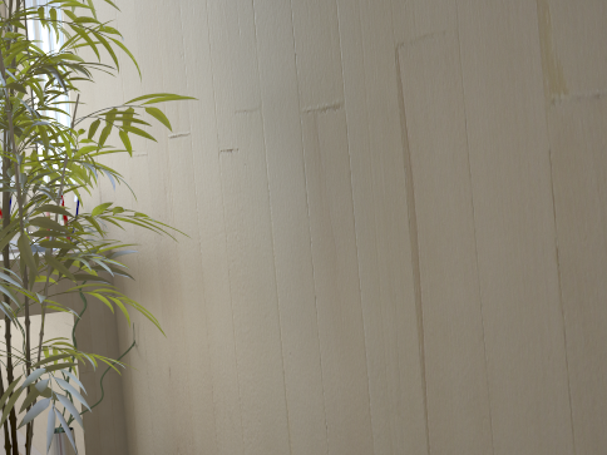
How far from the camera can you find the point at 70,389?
81.7 inches

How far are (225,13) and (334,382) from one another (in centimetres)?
84

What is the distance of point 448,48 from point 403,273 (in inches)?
15.2

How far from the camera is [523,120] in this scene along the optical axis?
1467mm

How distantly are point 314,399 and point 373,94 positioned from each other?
649 mm

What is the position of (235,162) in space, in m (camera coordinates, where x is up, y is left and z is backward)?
(0.14, 0.15, -2.41)

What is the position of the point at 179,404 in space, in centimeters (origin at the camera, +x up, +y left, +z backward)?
(-46, 33, -293)

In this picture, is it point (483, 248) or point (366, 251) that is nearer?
point (483, 248)

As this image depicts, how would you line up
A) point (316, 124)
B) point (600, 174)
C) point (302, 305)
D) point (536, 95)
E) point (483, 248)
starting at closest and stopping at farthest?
point (600, 174)
point (536, 95)
point (483, 248)
point (316, 124)
point (302, 305)

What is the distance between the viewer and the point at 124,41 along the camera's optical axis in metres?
3.08

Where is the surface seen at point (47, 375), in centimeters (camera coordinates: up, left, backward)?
(-51, 89, -384)

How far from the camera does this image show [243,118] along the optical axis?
234 centimetres

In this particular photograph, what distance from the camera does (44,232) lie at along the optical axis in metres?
2.14

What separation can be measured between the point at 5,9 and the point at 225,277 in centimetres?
258

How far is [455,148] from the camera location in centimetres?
162

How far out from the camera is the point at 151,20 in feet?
9.33

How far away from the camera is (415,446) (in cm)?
182

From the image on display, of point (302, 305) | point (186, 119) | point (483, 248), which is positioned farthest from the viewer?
point (186, 119)

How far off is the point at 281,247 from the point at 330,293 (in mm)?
219

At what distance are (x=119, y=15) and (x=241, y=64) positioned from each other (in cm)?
90

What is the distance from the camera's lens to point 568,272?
142 centimetres

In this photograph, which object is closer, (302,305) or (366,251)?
(366,251)
